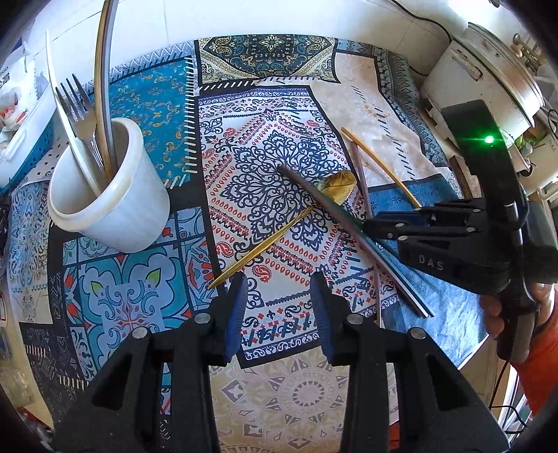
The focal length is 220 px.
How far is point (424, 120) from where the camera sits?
333 millimetres

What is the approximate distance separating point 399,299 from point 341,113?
0.260 m

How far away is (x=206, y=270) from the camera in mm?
177

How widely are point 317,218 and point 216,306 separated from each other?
14.6 centimetres

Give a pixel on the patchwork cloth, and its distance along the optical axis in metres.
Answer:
(261, 181), 0.217 metres

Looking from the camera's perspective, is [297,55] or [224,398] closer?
[224,398]

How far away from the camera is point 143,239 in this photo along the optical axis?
158 mm

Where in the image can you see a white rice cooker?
(477, 77)

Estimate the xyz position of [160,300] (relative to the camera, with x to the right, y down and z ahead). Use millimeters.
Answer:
(-105, 68, 161)

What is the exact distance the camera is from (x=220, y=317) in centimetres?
8.2

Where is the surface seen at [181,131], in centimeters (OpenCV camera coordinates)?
(-12.0, -11.3, 22.4)

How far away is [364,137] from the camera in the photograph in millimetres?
263

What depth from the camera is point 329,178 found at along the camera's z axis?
0.711 feet

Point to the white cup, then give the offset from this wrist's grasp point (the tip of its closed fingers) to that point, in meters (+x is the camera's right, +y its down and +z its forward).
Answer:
(115, 209), offset (-0.101, -0.044, -0.027)

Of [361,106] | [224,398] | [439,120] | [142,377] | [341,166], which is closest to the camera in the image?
[142,377]

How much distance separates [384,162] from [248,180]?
18.2cm

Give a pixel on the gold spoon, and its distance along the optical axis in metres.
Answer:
[279,236], 0.199 metres

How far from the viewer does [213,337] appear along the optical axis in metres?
0.072

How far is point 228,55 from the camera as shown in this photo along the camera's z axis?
10.34 inches

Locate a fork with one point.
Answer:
(75, 101)

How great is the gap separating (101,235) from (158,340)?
0.321 ft

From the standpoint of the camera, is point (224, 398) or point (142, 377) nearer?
point (142, 377)
